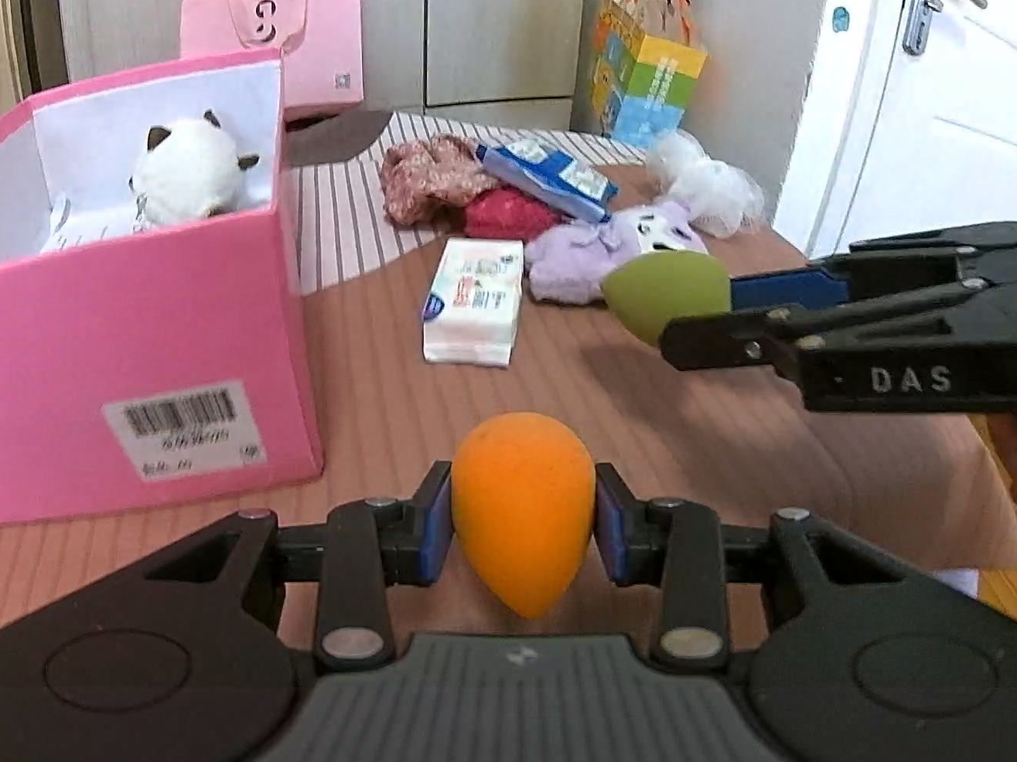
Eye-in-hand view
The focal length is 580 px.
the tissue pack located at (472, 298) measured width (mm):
43
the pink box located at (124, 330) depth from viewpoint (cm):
13.5
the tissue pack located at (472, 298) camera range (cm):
27.0
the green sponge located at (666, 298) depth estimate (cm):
20.3
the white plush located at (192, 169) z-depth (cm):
29.5
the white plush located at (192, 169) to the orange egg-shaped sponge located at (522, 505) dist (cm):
29.4
